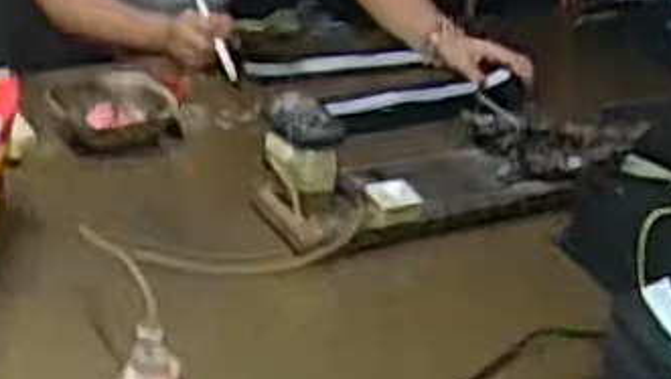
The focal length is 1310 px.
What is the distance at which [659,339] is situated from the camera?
1.007m

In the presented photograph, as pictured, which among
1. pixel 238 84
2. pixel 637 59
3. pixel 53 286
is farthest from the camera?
pixel 637 59

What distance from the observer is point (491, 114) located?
1.473 meters

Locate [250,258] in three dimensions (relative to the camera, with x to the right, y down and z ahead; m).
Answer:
(-0.085, 0.070, 1.332)

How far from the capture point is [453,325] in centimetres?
134.6

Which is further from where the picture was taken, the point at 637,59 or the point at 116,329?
the point at 637,59

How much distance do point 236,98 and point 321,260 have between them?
0.450m

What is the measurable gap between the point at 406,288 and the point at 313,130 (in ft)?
0.612

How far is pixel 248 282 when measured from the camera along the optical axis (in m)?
1.336

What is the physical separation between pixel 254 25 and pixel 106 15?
211mm

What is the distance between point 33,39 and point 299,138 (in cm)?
123.9

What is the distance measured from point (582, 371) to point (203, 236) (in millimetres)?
436

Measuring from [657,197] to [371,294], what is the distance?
1.030ft

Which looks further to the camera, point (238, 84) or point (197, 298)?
point (238, 84)

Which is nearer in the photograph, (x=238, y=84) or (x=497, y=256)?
(x=497, y=256)

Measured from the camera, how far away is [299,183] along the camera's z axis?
1325 mm

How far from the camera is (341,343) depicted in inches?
53.29

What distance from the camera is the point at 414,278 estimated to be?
4.396 feet

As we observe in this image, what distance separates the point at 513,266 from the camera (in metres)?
1.327

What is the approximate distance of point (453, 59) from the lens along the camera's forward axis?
177.6 centimetres

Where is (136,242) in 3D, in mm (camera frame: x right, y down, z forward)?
(-192, 52, 1302)

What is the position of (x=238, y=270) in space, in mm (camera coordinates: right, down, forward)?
(-97, 82, 1331)

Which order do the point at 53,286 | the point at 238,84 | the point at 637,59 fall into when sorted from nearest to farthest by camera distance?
the point at 53,286 < the point at 238,84 < the point at 637,59
